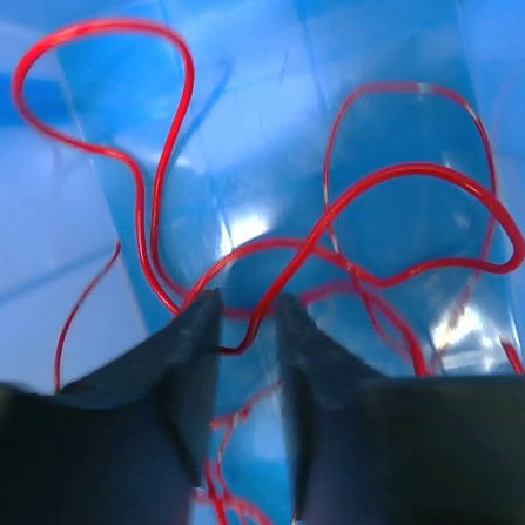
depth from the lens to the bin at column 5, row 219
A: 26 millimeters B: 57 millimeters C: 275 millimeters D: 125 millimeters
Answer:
D
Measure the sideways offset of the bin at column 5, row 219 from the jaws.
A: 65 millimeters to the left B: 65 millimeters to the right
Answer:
A
